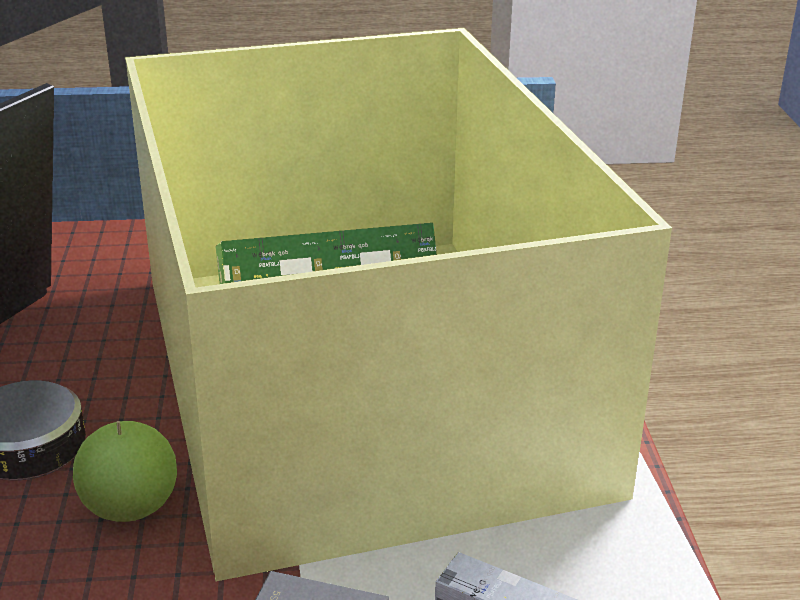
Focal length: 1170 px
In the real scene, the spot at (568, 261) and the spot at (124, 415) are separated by 39.8 centimeters, point to point.
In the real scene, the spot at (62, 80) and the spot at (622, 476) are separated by 323.2 centimeters, point to point.
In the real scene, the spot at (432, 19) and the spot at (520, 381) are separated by 366.0 centimeters, point to point.
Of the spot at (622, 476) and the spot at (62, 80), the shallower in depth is the spot at (622, 476).
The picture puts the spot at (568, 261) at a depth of 71.5 centimeters.
